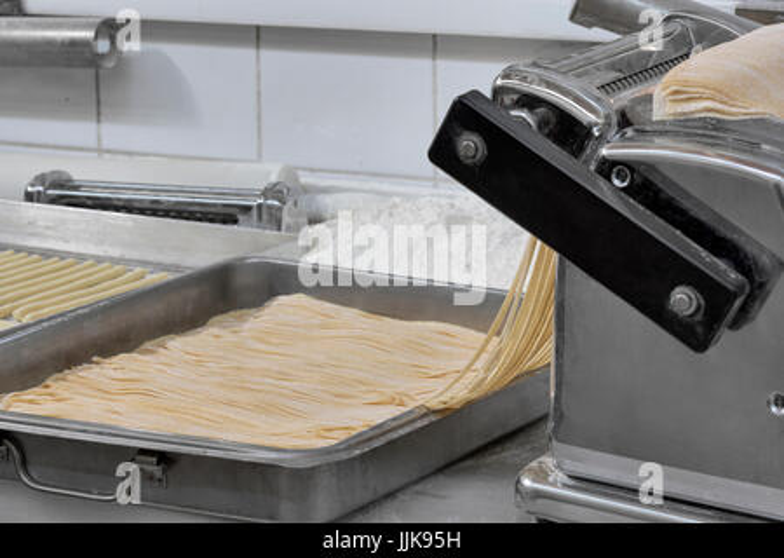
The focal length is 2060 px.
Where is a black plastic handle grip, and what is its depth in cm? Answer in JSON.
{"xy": [589, 220], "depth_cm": 89.5}
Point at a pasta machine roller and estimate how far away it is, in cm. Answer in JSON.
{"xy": [178, 199], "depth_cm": 142.7}
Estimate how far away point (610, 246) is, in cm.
89.5
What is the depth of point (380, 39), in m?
1.512
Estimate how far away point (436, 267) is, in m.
1.254
